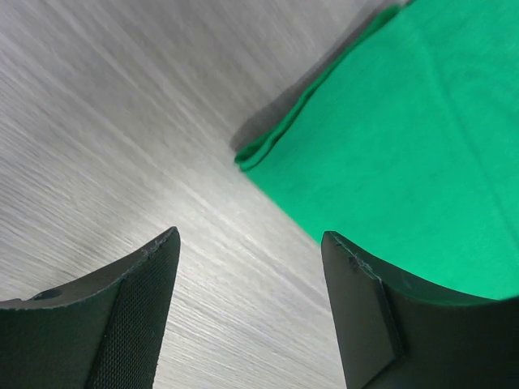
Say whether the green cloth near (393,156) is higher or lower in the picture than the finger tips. higher
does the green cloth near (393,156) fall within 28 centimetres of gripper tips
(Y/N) Y
